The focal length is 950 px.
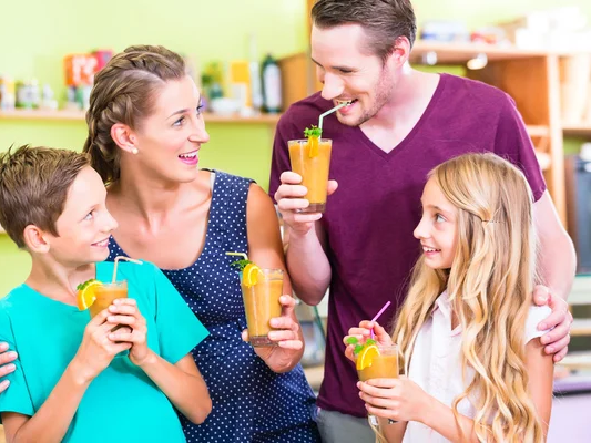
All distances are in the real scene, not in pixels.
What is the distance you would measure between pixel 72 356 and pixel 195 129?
624 millimetres

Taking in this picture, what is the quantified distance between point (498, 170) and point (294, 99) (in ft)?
11.3

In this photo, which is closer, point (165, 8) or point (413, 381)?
point (413, 381)

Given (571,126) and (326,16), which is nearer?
(326,16)

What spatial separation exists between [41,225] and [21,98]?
3224 millimetres

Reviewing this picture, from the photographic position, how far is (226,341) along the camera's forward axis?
242cm

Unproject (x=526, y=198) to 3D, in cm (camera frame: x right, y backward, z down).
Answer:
(57, -236, -6)

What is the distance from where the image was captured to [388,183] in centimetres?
251

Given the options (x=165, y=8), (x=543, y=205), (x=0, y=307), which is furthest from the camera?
(x=165, y=8)

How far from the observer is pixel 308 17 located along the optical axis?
5419 millimetres

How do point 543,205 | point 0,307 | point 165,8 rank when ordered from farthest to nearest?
point 165,8, point 543,205, point 0,307

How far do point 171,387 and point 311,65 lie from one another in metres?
3.73

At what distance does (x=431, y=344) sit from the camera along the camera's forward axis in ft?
7.75

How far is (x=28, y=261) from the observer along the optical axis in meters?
5.35

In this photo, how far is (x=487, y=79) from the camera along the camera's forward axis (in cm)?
645

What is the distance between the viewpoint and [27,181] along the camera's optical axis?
6.89 ft

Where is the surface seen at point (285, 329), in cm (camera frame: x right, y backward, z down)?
(-2, -219, 25)

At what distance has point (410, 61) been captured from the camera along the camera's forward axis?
5989 millimetres

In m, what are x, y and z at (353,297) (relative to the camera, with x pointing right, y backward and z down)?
(0.15, -2.55, 0.20)

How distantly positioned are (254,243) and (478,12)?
4617 millimetres

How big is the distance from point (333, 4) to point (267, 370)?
3.13 ft

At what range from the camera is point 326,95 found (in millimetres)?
2413

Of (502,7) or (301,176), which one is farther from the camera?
(502,7)
